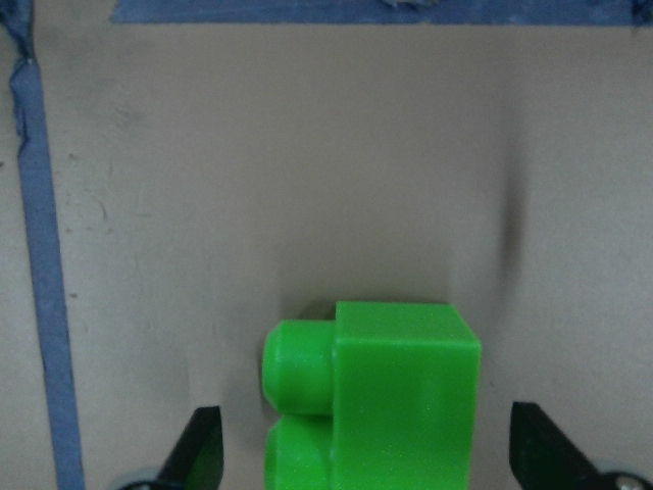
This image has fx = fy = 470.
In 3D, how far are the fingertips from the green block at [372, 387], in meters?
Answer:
0.043 meters
